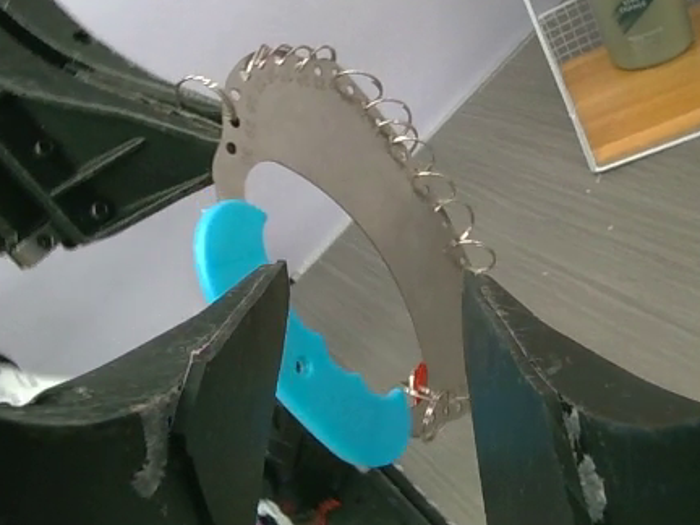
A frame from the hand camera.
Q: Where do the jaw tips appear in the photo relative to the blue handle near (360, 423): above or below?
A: above
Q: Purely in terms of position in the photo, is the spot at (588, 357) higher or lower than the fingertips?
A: lower
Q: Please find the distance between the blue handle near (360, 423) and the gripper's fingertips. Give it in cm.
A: about 8.8 cm
